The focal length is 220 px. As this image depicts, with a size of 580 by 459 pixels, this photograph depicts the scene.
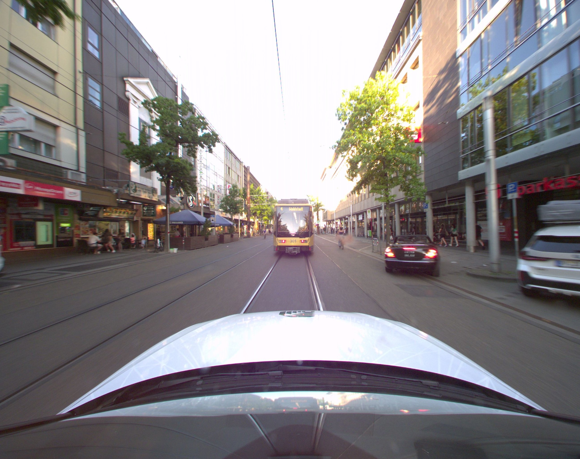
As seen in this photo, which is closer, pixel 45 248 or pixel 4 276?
pixel 4 276

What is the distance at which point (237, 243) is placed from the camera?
946 inches

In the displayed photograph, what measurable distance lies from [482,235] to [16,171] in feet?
76.6

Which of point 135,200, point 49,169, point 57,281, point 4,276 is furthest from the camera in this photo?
point 135,200

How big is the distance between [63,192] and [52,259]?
11.9 feet

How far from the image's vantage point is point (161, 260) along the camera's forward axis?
11417mm

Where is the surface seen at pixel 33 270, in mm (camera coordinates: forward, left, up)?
(8516, 10216, -1618)

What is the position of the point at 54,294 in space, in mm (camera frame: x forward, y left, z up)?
(5408, 5973, -1631)

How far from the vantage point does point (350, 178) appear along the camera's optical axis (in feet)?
45.5

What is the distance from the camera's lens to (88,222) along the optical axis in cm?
1414

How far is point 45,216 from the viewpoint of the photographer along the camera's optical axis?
38.4 ft

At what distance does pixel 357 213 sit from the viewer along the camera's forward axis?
118ft

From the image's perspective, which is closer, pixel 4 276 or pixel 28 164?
pixel 4 276

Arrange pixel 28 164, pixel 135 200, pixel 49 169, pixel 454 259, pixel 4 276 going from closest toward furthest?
pixel 4 276 < pixel 454 259 < pixel 28 164 < pixel 49 169 < pixel 135 200

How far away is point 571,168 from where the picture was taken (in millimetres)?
9713

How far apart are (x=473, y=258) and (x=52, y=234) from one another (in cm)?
2178

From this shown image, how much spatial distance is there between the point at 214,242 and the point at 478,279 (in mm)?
19951

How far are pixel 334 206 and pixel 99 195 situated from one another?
163 ft

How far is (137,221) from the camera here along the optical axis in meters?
18.2

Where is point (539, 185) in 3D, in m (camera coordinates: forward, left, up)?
(8.69, -9.83, 1.68)

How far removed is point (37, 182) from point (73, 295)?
756 centimetres

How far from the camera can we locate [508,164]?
9.46m

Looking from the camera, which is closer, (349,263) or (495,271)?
(495,271)
